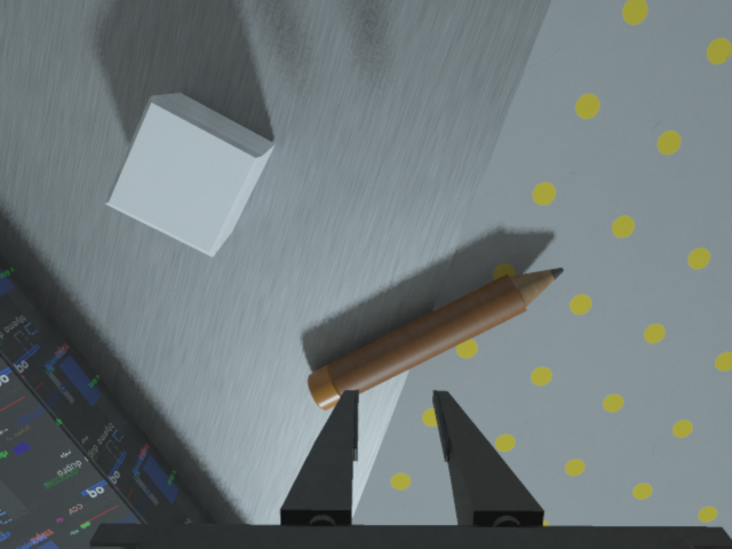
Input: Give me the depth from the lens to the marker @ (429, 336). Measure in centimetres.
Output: It's 22.6 cm away.
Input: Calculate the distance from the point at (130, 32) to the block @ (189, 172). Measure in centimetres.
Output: About 6.0 cm, straight-line.
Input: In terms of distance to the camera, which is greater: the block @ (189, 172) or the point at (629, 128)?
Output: The point at (629, 128).
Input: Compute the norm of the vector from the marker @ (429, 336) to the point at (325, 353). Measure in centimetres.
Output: Close to 4.4 cm.
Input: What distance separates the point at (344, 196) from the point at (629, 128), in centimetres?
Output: Close to 10.5 cm.
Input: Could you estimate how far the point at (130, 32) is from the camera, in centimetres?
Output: Its depth is about 20.5 cm.
